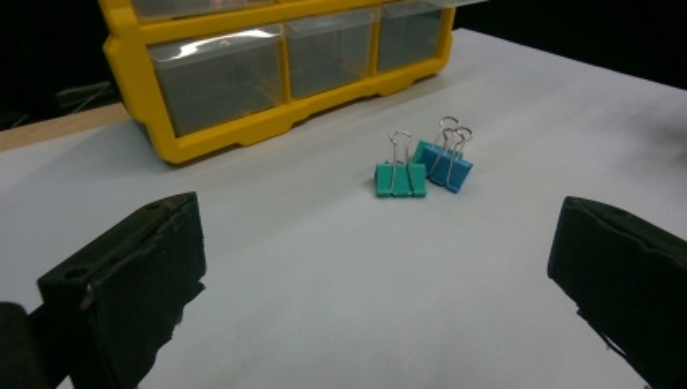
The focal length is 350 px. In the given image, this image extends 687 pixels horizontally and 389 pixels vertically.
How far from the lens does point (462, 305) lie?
0.227 m

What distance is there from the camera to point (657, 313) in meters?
0.063

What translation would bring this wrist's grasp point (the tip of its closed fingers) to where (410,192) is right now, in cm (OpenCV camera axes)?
(4.7, -1.0, 18.5)

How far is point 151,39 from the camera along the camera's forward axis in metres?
0.253

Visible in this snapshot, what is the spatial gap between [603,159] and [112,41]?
0.447 meters

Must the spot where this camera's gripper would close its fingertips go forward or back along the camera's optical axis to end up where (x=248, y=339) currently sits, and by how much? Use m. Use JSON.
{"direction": "forward", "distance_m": 0.092}

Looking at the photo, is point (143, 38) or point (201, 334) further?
point (143, 38)

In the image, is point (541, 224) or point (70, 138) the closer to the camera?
point (541, 224)

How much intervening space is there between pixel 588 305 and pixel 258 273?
7.86 inches

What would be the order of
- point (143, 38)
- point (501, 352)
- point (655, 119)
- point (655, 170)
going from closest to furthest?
1. point (501, 352)
2. point (143, 38)
3. point (655, 170)
4. point (655, 119)

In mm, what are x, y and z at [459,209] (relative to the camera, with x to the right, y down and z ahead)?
(96, 12, 293)

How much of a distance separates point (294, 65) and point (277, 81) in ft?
0.077

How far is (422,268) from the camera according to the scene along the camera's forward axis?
9.76 inches

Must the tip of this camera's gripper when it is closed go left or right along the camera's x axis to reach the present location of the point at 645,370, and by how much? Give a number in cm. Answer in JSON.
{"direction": "right", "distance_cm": 4.8}

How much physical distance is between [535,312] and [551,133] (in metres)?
0.242

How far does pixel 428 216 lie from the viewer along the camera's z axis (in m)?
0.286

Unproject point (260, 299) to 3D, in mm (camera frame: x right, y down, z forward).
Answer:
(-54, 67, 225)

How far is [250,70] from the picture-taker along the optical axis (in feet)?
1.073

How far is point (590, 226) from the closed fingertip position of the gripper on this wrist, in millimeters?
58

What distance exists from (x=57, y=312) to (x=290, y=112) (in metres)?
0.327

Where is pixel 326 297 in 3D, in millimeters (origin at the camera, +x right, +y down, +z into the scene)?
(-11, 66, 228)

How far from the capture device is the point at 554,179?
0.328 metres

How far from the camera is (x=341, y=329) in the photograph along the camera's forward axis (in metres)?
0.212

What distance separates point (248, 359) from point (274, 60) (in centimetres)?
26.2

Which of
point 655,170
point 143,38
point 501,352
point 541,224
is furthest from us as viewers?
point 655,170

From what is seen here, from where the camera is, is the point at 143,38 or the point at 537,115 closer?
the point at 143,38

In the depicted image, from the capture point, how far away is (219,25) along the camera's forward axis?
0.920 feet
